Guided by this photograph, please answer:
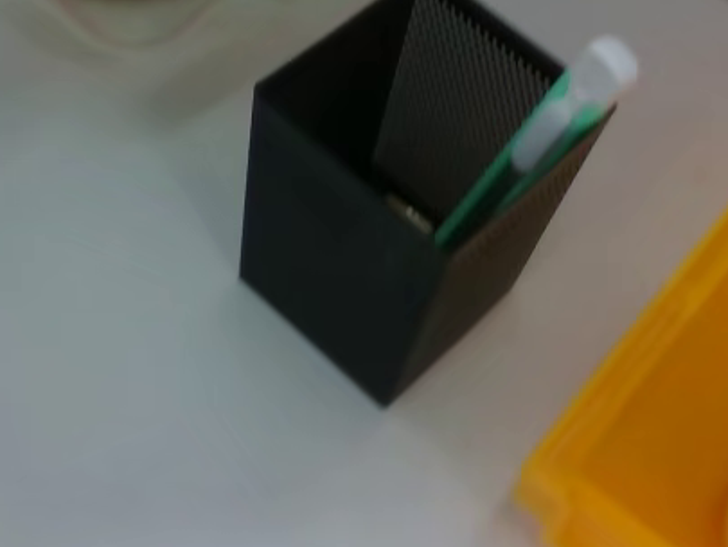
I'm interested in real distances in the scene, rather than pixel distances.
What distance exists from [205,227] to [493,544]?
5.79 inches

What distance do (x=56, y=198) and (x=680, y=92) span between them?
9.88 inches

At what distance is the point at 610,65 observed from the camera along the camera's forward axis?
283mm

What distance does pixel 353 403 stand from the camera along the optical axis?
14.36 inches

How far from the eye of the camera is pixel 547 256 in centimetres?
40.4

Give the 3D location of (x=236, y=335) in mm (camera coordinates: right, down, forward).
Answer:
(-44, 21, 371)

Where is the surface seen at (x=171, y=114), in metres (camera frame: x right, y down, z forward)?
(-0.073, -0.061, 0.412)

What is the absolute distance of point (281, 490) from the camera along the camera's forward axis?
347mm

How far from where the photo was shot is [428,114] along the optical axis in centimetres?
35.9

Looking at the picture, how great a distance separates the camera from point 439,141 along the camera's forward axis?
365mm

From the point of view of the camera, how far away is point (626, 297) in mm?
400

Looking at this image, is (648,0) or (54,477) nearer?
(54,477)

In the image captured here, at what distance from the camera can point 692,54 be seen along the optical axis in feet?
1.514

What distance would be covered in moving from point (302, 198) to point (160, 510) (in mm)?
111

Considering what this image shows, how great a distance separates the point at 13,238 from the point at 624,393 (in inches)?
8.44

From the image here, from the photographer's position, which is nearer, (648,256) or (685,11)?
(648,256)

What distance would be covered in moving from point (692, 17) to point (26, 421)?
31.9 cm

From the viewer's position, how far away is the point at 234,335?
0.371 m

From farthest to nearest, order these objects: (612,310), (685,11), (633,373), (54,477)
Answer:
(685,11) → (612,310) → (54,477) → (633,373)

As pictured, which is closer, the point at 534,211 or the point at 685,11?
the point at 534,211

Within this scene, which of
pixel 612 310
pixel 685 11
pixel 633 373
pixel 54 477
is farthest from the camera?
pixel 685 11

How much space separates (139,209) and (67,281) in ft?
0.125

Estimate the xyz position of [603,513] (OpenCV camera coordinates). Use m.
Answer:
(0.063, 0.064, 0.295)
